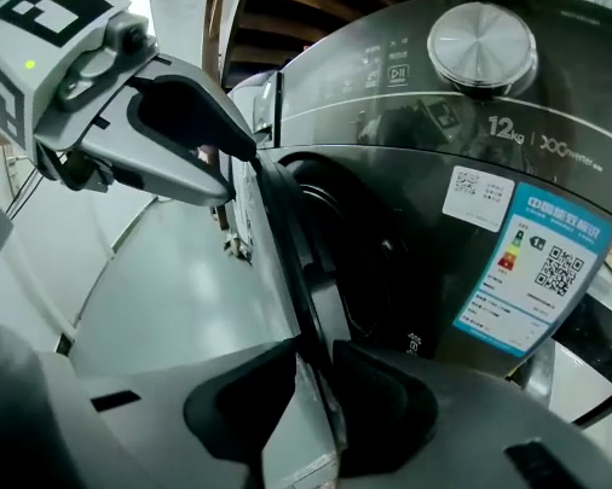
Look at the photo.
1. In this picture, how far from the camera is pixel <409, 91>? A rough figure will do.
10 cm
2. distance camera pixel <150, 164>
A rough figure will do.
8 cm
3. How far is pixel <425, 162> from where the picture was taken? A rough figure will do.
11 cm
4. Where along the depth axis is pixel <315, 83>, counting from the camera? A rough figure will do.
18 cm
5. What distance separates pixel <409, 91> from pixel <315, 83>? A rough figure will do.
13 cm
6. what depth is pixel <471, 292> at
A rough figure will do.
10 cm
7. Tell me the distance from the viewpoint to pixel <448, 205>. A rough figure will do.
11 cm
